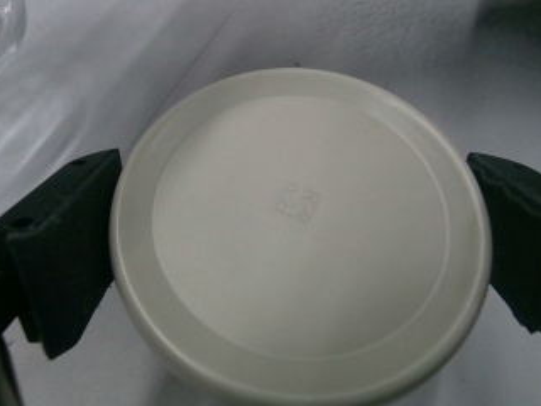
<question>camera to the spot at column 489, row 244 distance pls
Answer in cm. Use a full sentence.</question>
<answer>Measured from the camera, the spot at column 489, row 244 is 7 cm away.</answer>
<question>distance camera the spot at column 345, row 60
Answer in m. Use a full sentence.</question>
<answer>Relative to the camera, the spot at column 345, row 60 sits at a depth of 0.18 m.</answer>
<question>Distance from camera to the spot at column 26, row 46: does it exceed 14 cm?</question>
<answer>Yes</answer>
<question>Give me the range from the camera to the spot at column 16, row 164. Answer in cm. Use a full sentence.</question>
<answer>The range from the camera to the spot at column 16, row 164 is 15 cm.</answer>
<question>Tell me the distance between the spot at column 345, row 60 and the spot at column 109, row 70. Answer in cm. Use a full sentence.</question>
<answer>distance from the spot at column 345, row 60 to the spot at column 109, row 70 is roughly 12 cm</answer>
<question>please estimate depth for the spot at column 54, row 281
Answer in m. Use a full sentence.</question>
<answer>Seen from the camera, the spot at column 54, row 281 lies at a depth of 0.06 m.</answer>
